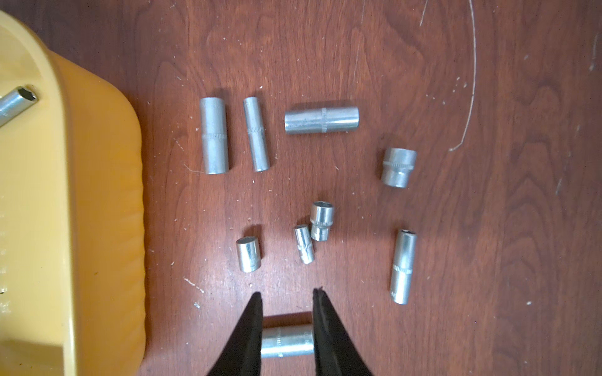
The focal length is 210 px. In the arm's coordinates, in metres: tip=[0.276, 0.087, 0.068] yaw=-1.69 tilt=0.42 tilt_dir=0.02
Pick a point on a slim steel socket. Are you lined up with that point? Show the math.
Slim steel socket: at (214, 136)
Going straight down, the gripper lands at: (299, 260)
Error right in the image ~ -0.057 m
Error up in the image ~ 0.079 m
Image right, in the arm's axes = (cos(yaw), sin(yaw)) = (cos(-1.69), sin(-1.69)) = (-0.119, -0.993)
Image up, in the arm's axes = (-sin(yaw), cos(yaw)) = (0.993, -0.119)
Move = error right * image right + error up * image up = -0.057 * (-0.119, -0.993) + 0.079 * (0.993, -0.119) = (0.085, 0.047) m
Goal = tip + move = (0.276, 0.087) + (0.085, 0.047) = (0.361, 0.134) m
Distance to move = sqrt(0.085**2 + 0.047**2) = 0.097 m
Lined up (within 0.02 m)? 0.097 >= 0.02, so no
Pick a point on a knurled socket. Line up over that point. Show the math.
Knurled socket: at (323, 209)
Going straight down, the gripper lands at: (299, 260)
Error right in the image ~ 0.015 m
Error up in the image ~ 0.034 m
Image right, in the arm's axes = (cos(yaw), sin(yaw)) = (cos(-1.69), sin(-1.69)) = (-0.119, -0.993)
Image up, in the arm's axes = (-sin(yaw), cos(yaw)) = (0.993, -0.119)
Move = error right * image right + error up * image up = 0.015 * (-0.119, -0.993) + 0.034 * (0.993, -0.119) = (0.032, -0.019) m
Goal = tip + move = (0.276, 0.087) + (0.032, -0.019) = (0.308, 0.068) m
Distance to move = sqrt(0.032**2 + (-0.019)**2) = 0.037 m
Lined up before the move (within 0.02 m)? 0.037 >= 0.02, so no
